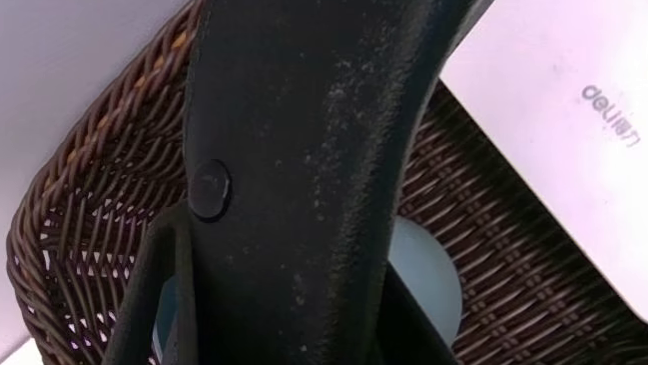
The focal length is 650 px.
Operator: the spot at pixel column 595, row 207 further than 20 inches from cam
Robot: no
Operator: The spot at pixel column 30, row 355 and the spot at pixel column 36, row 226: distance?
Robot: ~7.5 inches
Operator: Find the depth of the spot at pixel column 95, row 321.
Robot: ~9.5 inches
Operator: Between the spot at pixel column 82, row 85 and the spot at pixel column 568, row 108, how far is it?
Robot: ~6.3 inches
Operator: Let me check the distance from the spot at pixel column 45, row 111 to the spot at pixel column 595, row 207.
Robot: ~7.3 inches
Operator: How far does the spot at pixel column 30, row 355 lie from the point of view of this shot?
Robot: ~15.1 inches
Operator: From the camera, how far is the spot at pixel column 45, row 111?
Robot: ~8.8 inches
